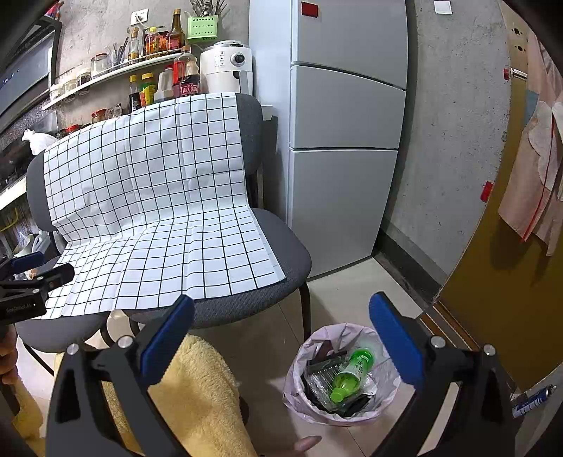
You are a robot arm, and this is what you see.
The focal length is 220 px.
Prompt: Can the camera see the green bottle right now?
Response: Yep

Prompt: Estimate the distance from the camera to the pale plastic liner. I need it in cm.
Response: About 39.1 cm

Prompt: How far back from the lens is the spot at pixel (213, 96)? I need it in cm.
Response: About 50.7 cm

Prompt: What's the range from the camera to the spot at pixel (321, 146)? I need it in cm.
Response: About 62.5 cm

